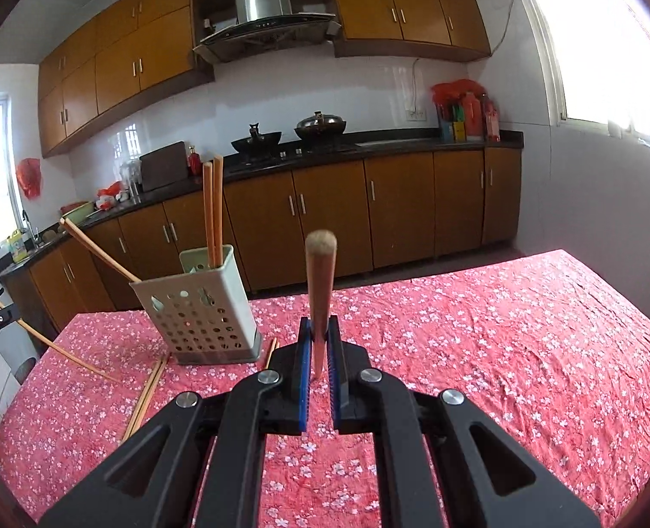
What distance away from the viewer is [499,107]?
1.382 metres

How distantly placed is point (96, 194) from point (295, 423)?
2.640m

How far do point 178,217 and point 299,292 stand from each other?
0.848 m

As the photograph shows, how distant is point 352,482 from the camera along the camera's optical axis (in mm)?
169

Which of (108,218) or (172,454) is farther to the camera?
(108,218)

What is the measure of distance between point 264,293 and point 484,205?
1526 millimetres

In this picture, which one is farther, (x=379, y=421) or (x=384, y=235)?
(x=384, y=235)

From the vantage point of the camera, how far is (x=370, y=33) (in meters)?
1.122

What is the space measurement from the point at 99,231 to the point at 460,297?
1.928 metres

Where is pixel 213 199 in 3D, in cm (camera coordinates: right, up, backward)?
(-9.2, 5.3, -20.1)

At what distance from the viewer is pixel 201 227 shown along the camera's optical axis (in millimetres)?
1352

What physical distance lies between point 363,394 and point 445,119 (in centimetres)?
210.1

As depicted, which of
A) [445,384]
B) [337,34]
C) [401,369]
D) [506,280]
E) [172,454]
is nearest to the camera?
[172,454]

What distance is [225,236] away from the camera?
1403 millimetres

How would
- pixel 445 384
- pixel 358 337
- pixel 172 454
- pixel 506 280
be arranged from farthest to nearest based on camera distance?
pixel 506 280, pixel 358 337, pixel 445 384, pixel 172 454

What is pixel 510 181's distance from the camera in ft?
4.607

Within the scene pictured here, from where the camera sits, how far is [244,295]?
314 millimetres

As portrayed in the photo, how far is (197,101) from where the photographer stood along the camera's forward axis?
1.495 m

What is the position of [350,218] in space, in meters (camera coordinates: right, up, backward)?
(0.139, 0.251, -1.435)

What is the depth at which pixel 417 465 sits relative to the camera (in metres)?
0.041

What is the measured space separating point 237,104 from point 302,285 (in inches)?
53.09

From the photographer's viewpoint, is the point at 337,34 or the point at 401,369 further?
the point at 337,34

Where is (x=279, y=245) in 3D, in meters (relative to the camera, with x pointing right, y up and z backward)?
(-0.256, 0.105, -1.462)
